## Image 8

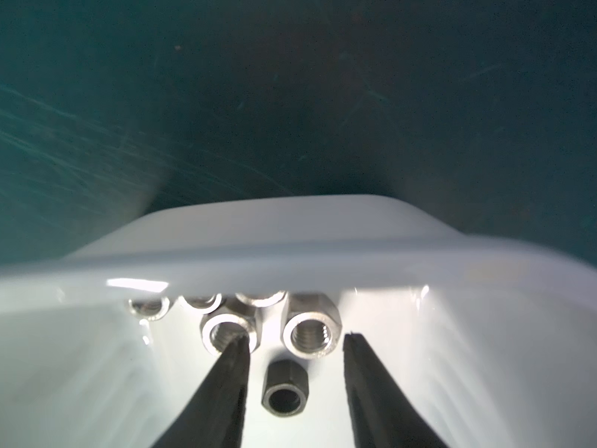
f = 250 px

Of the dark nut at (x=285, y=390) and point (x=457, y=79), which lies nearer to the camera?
point (x=457, y=79)
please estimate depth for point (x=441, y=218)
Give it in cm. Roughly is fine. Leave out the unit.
10
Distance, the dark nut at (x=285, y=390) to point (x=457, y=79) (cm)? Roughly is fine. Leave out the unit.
13
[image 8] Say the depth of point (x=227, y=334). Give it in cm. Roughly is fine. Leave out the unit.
10
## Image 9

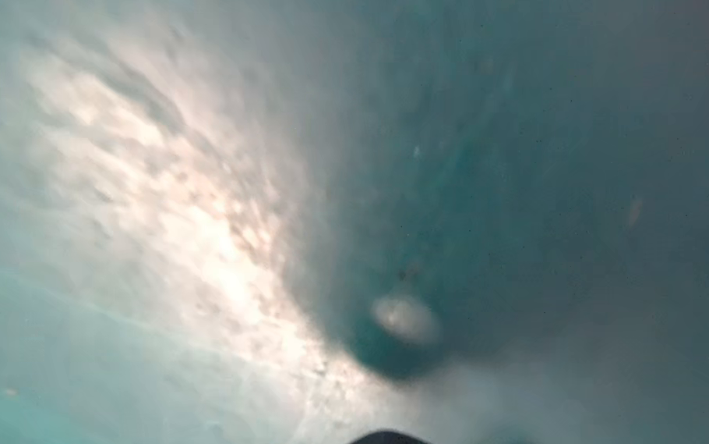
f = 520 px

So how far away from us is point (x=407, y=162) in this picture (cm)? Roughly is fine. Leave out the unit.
10
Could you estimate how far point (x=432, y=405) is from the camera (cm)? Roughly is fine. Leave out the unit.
12
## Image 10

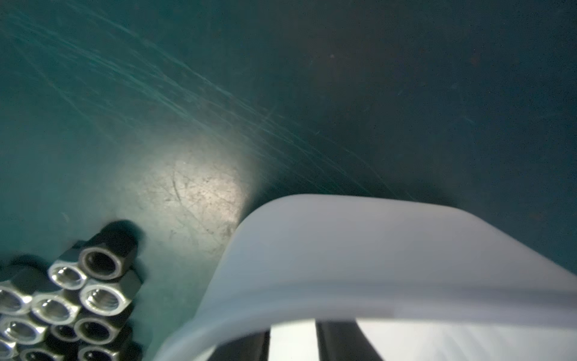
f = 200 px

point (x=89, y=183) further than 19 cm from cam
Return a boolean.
False
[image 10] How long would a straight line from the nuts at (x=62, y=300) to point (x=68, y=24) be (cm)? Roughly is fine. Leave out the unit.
13
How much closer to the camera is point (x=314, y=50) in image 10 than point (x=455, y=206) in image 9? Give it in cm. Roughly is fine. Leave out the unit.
2
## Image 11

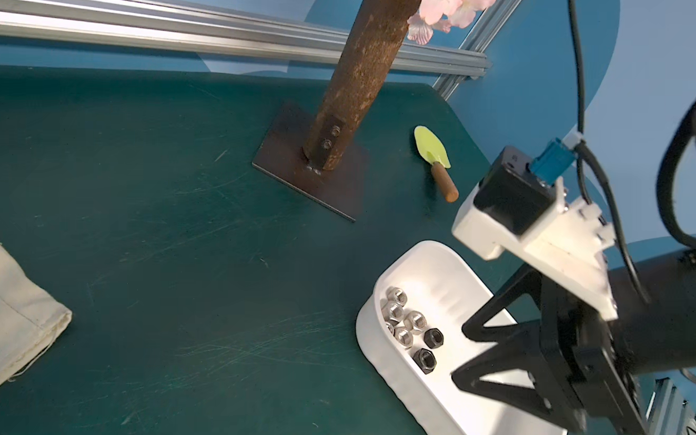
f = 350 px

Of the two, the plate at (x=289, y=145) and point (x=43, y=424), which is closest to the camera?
point (x=43, y=424)
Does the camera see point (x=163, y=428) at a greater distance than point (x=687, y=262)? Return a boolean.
True
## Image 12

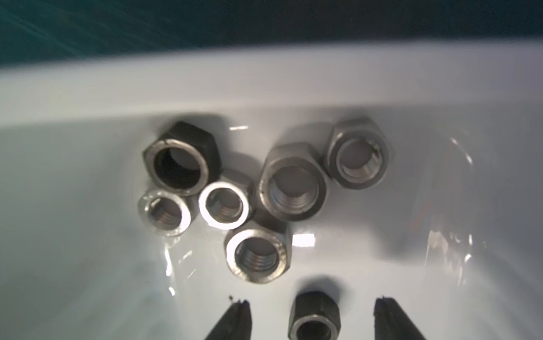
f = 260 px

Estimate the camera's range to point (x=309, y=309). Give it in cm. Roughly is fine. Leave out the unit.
10
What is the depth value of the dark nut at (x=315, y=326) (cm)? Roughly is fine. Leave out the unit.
11
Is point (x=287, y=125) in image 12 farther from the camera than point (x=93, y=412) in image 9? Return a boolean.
False
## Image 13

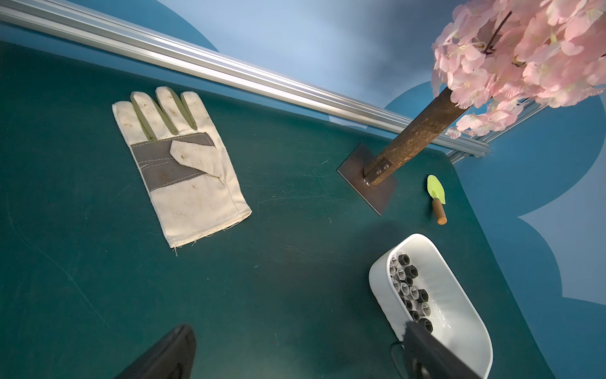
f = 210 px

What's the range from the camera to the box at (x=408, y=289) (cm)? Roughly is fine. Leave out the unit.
42
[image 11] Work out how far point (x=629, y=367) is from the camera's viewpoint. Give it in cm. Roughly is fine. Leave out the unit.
19
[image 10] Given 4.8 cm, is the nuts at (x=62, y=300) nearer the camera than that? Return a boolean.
False
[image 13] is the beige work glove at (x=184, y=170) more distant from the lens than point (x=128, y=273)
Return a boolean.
True
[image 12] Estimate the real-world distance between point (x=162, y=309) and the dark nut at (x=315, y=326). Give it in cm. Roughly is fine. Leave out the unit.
7
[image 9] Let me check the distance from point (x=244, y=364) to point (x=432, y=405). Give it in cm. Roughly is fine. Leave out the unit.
4
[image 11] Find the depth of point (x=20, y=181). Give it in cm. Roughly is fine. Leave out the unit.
29
